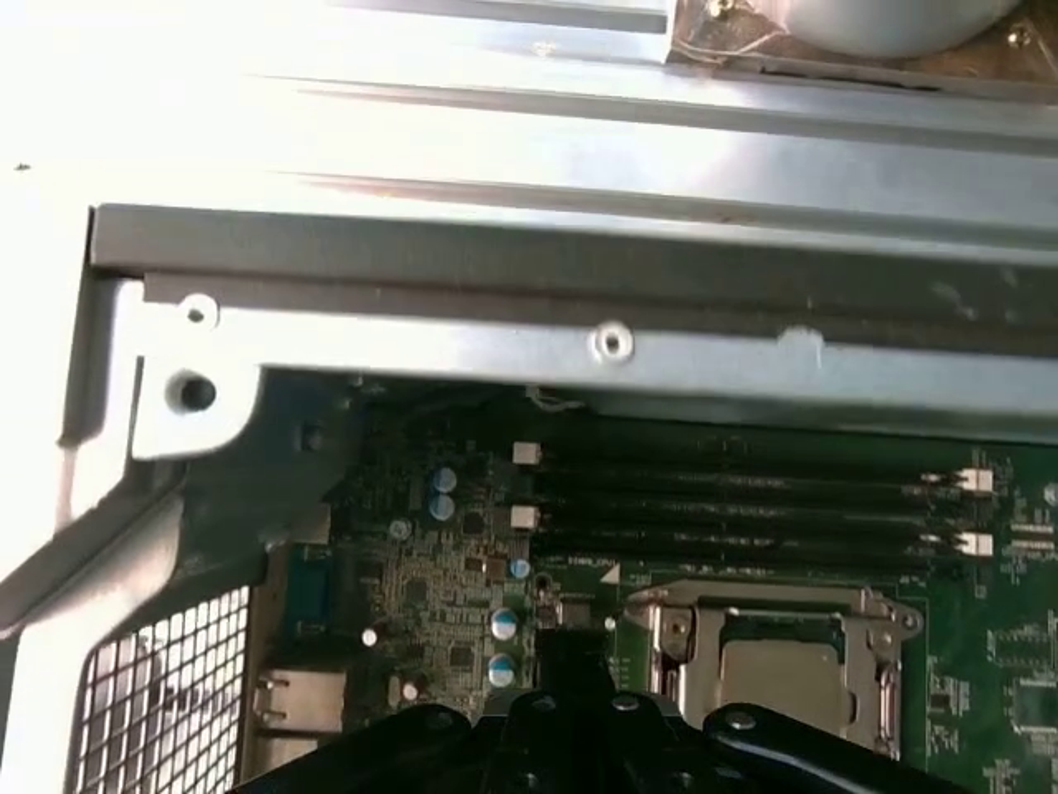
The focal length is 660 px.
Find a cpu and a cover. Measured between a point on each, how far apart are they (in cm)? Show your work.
Cpu: at (781, 675), depth ≈ 21.2 cm
Cover: at (662, 621), depth ≈ 21.6 cm
Difference in the image plane ≈ 4.2 cm
Depth difference = 21.6 - 21.2 = 0.4 cm
Total distance = sqrt(difference in the image plane^2 + depth difference^2) = sqrt(4.2^2 + 0.4^2) = 4.2 cm
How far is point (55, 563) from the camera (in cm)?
8.4
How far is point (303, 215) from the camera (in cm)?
7.8
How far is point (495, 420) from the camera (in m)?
0.227
